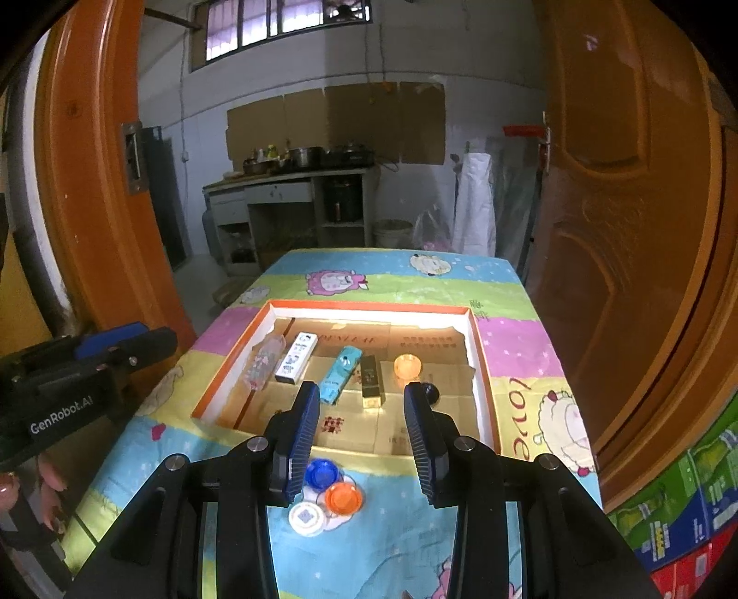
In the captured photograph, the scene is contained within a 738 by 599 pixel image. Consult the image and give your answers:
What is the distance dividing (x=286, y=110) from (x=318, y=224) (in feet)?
3.541

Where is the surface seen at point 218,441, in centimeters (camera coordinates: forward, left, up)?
(25.1, 15.3, -13.3)

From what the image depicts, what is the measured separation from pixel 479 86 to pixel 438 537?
7.819ft

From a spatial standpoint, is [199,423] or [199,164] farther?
[199,164]

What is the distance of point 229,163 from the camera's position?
6.829ft

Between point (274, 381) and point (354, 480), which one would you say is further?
point (274, 381)

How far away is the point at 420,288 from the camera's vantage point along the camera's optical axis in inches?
19.54

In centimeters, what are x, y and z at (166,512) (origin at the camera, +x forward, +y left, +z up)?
(4.4, 4.9, -4.8)

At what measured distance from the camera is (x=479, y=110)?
5.131 feet

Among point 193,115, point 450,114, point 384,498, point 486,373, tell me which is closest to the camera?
point 384,498

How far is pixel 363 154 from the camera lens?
4.912ft

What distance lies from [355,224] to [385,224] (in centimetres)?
33.5

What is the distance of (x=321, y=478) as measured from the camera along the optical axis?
8.45 inches

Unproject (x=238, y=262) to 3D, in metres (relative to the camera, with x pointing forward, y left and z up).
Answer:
(2.131, 1.024, 0.430)

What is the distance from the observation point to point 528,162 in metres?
1.237

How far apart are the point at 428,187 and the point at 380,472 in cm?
213.0

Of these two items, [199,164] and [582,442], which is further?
[199,164]

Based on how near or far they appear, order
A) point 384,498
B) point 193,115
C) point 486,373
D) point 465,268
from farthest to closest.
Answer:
point 193,115 > point 465,268 > point 486,373 > point 384,498

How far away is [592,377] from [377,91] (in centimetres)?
215.9

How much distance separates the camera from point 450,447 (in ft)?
0.253

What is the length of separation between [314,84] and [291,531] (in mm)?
2461

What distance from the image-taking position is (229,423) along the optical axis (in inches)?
10.72

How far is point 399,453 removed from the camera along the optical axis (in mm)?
242
